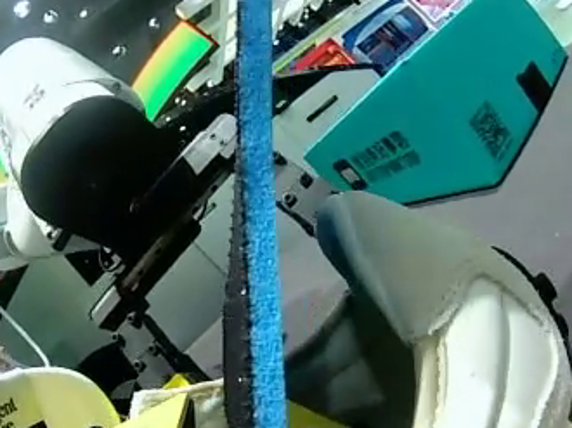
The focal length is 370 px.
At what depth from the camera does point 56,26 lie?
4755 mm

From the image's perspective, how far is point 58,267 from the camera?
2258mm

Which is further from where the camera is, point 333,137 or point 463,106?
point 333,137

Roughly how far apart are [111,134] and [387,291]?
129mm

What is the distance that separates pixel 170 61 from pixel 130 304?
739.6cm

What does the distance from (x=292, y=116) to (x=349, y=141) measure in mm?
2305

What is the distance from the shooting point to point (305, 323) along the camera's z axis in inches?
16.32

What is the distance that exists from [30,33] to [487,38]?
6.599 metres

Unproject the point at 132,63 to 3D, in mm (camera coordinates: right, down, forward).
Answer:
(-2919, -3128, 6493)

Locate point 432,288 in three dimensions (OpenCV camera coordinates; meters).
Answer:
(0.034, 0.016, 0.079)

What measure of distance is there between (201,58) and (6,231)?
7.092m

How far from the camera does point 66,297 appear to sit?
224.0 centimetres

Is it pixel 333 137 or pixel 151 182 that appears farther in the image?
pixel 333 137

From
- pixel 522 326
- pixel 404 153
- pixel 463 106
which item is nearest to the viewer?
pixel 522 326

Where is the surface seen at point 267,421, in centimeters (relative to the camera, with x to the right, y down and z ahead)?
(-0.3, 4.0, 6.4)

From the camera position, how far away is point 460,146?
315mm

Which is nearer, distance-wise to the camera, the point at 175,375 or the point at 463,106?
the point at 175,375

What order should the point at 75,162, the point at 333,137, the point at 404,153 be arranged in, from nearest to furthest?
the point at 75,162, the point at 404,153, the point at 333,137

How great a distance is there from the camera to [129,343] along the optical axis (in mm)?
163

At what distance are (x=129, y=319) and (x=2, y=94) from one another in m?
0.223

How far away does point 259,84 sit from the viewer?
75 mm

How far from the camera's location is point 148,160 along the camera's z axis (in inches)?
6.63

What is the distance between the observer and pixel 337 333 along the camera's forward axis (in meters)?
0.122
